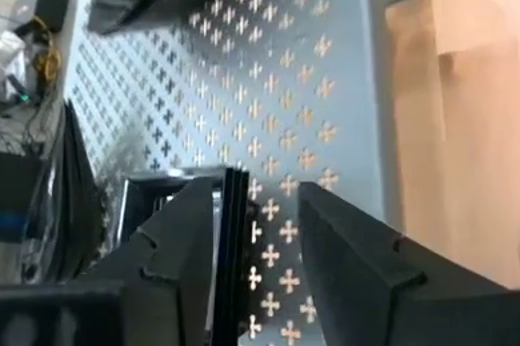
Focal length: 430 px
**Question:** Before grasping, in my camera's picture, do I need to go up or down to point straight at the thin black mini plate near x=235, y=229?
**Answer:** down

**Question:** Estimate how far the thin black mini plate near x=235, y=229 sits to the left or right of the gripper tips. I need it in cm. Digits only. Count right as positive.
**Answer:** -0.4

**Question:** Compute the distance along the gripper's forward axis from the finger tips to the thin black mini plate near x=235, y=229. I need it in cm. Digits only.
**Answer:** 3.0

